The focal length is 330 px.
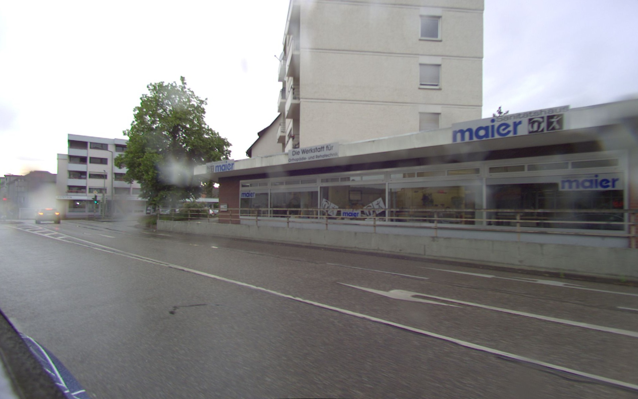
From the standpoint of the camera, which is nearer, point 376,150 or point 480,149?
point 480,149

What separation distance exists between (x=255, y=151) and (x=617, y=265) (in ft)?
92.4

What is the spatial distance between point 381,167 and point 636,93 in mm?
7899

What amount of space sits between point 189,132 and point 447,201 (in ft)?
84.8

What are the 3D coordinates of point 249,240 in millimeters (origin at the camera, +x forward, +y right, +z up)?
(17316, -3371, -2135)

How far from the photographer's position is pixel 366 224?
1453 centimetres

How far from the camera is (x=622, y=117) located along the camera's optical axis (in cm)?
804

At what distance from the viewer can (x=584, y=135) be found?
9309 millimetres

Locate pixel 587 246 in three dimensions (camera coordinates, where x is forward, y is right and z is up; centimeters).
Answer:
(825, 680, -116)

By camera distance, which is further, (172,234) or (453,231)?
(172,234)

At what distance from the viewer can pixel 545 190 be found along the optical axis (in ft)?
46.4

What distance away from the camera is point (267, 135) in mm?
32356

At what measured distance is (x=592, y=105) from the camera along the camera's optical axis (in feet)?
27.8

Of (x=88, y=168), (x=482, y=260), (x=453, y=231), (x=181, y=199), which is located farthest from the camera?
(x=88, y=168)

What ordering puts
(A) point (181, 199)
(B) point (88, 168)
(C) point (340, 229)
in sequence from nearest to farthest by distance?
(C) point (340, 229), (A) point (181, 199), (B) point (88, 168)

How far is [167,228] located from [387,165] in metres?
17.1

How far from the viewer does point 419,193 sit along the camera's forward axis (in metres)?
19.0

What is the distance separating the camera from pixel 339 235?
13421 mm

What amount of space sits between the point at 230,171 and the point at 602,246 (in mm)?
16511

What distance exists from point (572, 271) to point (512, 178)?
11.6ft

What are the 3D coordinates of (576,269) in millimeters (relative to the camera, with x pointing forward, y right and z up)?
(8382, 6637, -1756)

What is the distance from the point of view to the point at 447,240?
10512mm

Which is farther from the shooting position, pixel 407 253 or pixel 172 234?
pixel 172 234
